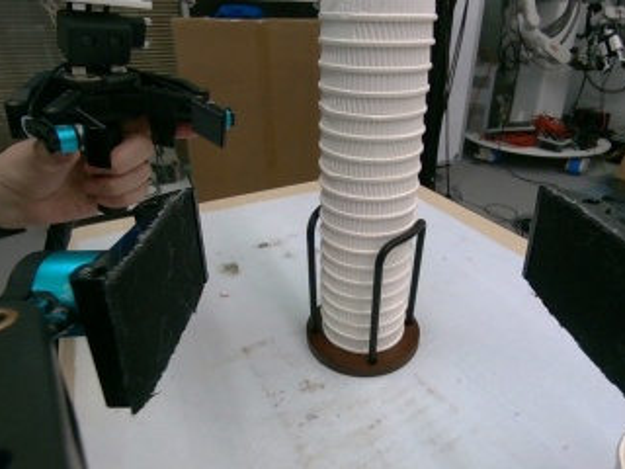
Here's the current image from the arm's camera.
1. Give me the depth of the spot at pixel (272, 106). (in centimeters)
The camera is 193.2 centimeters from the spot at pixel (272, 106).
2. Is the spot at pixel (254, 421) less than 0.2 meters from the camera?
no
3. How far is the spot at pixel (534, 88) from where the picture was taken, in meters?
2.866 meters or so.
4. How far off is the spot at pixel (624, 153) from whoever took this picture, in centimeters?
Depth: 277.2 centimeters.
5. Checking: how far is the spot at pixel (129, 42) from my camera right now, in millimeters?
Depth: 299 millimeters.
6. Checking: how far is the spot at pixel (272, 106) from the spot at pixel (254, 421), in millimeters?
They're about 1769 millimeters apart.
